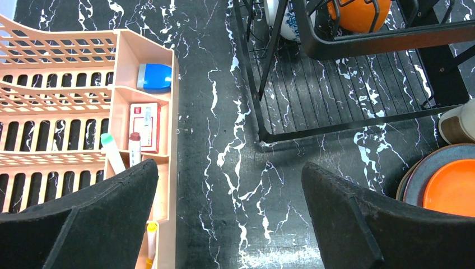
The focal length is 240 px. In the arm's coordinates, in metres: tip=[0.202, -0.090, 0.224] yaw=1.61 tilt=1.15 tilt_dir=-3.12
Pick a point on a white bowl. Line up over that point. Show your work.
White bowl: pixel (289, 29)
Where the gripper would land: (228, 187)
Error right in the picture ≈ 0.086 m
Error up in the picture ≈ 0.216 m
Picture right, in the arm's axes = (cos(yaw), sin(yaw)) = (cos(1.61), sin(1.61)) = (-0.039, 0.999)
Picture up, in the arm's axes = (-sin(yaw), cos(yaw)) = (-0.999, -0.039)
Move = error right · picture right + error up · picture up = 0.086 · (-0.039, 0.999) + 0.216 · (-0.999, -0.039) = (-0.219, 0.077) m
Target = tip + move = (0.202, -0.090) + (-0.219, 0.077) = (-0.017, -0.013) m
Length of the move = √((-0.219)² + 0.077²) = 0.232 m
Lined up to begin with (within 0.02 m)? 0.232 ≥ 0.02, so no
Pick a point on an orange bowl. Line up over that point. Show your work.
Orange bowl: pixel (449, 193)
Where the gripper would land: (228, 187)
Error right in the picture ≈ 0.311 m
Error up in the picture ≈ -0.011 m
Picture right, in the arm's axes = (cos(yaw), sin(yaw)) = (cos(1.61), sin(1.61)) = (-0.039, 0.999)
Picture up, in the arm's axes = (-sin(yaw), cos(yaw)) = (-0.999, -0.039)
Move = error right · picture right + error up · picture up = 0.311 · (-0.039, 0.999) + (-0.011) · (-0.999, -0.039) = (-0.001, 0.311) m
Target = tip + move = (0.202, -0.090) + (-0.001, 0.311) = (0.201, 0.221) m
Length of the move = √((-0.001)² + 0.311²) = 0.311 m
Lined up to begin with (within 0.02 m)? 0.311 ≥ 0.02, so no
